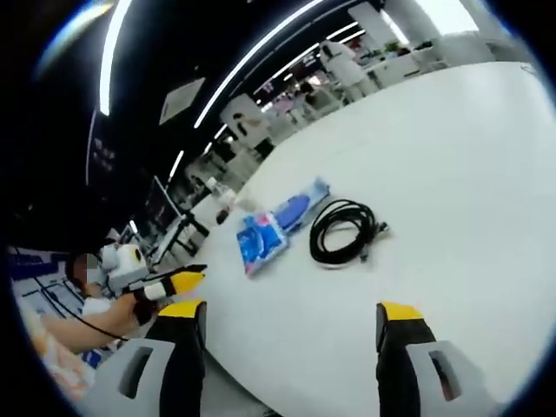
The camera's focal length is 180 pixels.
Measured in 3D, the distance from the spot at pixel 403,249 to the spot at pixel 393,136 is 0.306 m.
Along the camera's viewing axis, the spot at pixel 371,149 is 0.377 m out.
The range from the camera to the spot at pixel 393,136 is 0.351 m.
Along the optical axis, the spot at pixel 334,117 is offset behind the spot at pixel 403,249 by 0.651 m.
